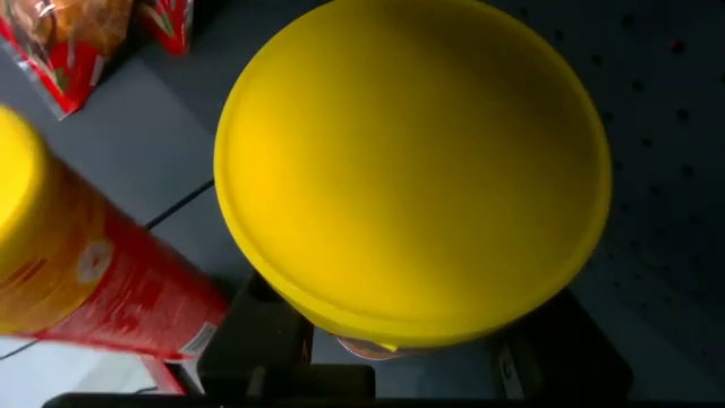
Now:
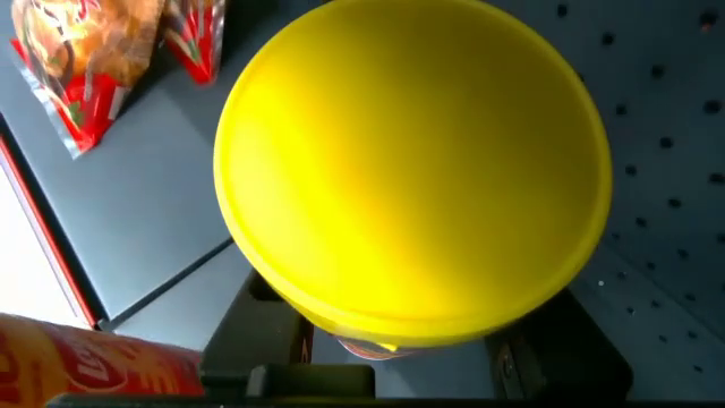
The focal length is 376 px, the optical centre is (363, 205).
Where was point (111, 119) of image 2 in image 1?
[93, 86]
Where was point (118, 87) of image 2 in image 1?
[98, 56]
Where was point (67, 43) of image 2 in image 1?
[50, 12]
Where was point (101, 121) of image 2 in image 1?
[83, 88]
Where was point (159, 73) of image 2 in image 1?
[136, 44]
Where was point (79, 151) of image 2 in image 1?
[65, 114]
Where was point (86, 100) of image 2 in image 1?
[69, 67]
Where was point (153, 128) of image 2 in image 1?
[132, 94]
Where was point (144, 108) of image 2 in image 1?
[123, 77]
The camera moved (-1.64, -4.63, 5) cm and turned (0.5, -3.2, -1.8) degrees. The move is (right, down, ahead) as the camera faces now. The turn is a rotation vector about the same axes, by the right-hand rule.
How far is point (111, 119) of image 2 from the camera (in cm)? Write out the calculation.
In image 1: (93, 86)
Lens distortion: small
With the camera's turn undone = (93, 86) rotated by (-0.5, 3.2, 1.8) degrees = (128, 86)
Shift in y = 86 - 119 = -33 px
Pixels from centre = 86 - 205 = -119 px
Depth = (focal length × move down - pixels from centre × move ahead) / shift = (376 × (-4.63) - (-119) × 5) / (-33) = (-1740.88 - (-595)) / (-33) = -1145.88 / (-33) = 34.7 cm
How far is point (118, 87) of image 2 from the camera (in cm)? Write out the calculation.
In image 1: (98, 56)
Lens distortion: small
With the camera's turn undone = (98, 56) rotated by (-0.5, 3.2, 1.8) degrees = (134, 57)
Shift in y = 57 - 87 = -30 px
Pixels from centre = 57 - 205 = -148 px
Depth = (focal length × move down - pixels from centre × move ahead) / shift = (376 × (-4.63) - (-148) × 5) / (-30) = (-1740.88 - (-740)) / (-30) = -1000.88 / (-30) = 33.4 cm
